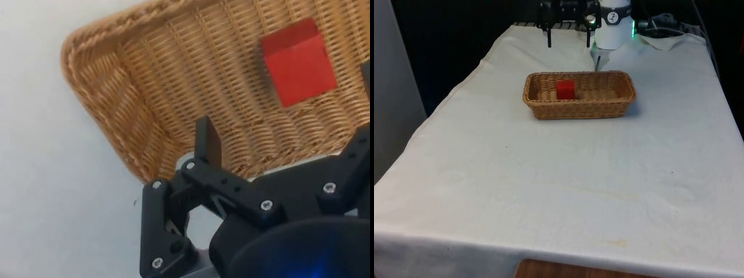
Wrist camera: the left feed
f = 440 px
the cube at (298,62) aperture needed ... 2 inches.
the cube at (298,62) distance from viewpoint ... 14 inches.
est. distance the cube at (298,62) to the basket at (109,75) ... 7 inches.
